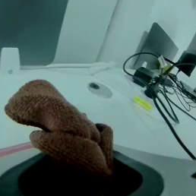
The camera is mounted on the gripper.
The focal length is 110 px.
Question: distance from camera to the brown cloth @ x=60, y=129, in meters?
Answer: 0.067 meters

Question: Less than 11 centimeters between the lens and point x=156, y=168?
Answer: nope

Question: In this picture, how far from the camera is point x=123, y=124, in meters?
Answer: 0.213 meters

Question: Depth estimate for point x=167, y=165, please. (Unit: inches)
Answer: 6.8 inches

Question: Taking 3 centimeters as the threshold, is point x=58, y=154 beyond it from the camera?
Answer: yep

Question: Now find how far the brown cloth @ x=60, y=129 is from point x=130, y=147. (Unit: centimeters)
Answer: 14.1 centimeters

